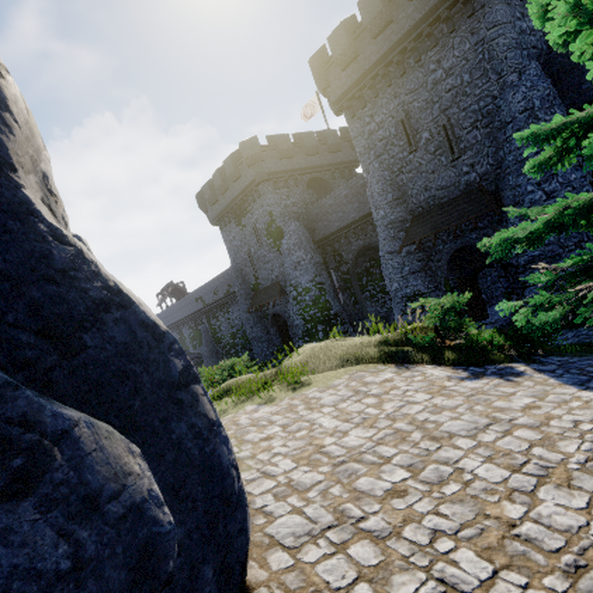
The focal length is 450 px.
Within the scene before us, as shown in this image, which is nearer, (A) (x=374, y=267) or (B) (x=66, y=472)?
(B) (x=66, y=472)

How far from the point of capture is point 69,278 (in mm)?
2158

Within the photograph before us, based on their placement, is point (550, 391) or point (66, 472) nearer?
point (66, 472)

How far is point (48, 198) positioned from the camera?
255 cm

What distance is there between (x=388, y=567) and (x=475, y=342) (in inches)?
277

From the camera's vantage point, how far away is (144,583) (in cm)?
170

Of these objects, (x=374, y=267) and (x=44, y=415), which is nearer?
(x=44, y=415)

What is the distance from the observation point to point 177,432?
102 inches

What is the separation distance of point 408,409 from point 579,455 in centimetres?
256

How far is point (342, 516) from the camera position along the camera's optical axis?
448 centimetres

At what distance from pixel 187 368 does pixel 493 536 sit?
310cm

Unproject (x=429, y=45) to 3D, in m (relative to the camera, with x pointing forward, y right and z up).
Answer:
(21.49, 6.15, 11.48)

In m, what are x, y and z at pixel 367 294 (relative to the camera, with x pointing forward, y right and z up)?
(35.39, 5.62, 0.09)

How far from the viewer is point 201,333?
208 feet

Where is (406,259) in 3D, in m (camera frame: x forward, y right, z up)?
(24.97, 6.13, 2.00)

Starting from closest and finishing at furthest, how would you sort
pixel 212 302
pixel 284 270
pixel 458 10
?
pixel 458 10, pixel 284 270, pixel 212 302

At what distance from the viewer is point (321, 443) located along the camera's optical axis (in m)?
6.40

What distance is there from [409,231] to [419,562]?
22089mm

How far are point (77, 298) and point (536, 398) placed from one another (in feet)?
21.7

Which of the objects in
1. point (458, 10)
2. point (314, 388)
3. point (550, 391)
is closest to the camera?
point (550, 391)

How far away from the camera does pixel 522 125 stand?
61.3ft

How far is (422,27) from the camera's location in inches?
830

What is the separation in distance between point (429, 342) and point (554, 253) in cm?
1138
